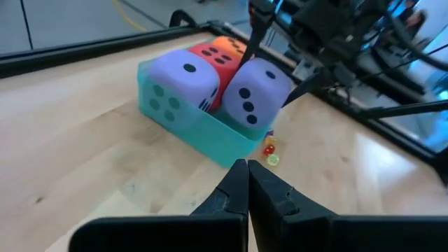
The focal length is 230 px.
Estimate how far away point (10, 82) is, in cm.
27.3
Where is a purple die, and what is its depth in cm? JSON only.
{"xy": [255, 94], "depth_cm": 30.2}
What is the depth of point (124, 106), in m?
0.318
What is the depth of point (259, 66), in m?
0.322
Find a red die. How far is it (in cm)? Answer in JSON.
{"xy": [220, 58], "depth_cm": 34.7}
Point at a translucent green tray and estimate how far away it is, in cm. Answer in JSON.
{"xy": [217, 136], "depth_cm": 27.7}
